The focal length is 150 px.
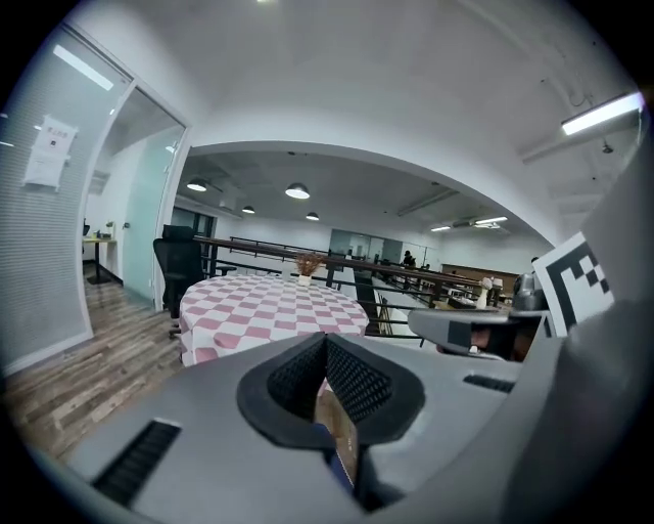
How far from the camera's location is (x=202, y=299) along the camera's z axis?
1.915 feet

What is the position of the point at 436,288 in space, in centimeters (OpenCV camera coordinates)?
(129.6, 34.4, 156.8)

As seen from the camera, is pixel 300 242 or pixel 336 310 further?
pixel 300 242

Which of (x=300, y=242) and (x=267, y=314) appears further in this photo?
(x=300, y=242)

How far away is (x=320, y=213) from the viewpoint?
19.627 ft

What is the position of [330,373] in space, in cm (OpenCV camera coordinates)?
(0.3, 7.8, 9.1)

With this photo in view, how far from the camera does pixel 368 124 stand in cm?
136.7

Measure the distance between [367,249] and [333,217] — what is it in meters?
1.895

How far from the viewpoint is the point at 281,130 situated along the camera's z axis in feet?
4.535

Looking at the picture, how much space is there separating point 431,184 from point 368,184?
1957 millimetres

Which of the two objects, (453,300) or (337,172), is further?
(337,172)

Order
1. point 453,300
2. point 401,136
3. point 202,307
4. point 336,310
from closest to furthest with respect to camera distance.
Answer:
point 202,307, point 336,310, point 453,300, point 401,136

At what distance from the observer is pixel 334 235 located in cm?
621.7

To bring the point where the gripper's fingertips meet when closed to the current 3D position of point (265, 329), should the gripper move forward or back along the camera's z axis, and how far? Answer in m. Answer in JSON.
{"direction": "forward", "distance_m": 0.389}

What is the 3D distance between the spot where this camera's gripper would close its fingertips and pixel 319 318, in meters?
0.597

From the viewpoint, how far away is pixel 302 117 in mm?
1369

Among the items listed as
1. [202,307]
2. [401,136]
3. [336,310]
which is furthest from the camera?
[401,136]

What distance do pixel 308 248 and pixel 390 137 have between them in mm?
5072

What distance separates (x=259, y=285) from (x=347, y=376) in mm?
1022

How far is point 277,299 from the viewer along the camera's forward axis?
31.62 inches

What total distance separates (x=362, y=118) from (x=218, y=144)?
174.1 centimetres

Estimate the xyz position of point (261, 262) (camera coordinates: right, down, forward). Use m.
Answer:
(-2.568, 0.149, 5.840)

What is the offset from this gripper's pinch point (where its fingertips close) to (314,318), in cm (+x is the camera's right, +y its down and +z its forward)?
(-6.0, 21.3, 54.7)

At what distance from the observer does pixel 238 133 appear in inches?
54.35

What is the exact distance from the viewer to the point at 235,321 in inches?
19.45

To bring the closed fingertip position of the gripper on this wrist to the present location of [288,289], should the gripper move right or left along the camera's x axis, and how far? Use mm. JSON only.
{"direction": "left", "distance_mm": 263}

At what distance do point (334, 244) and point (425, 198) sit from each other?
3.817m
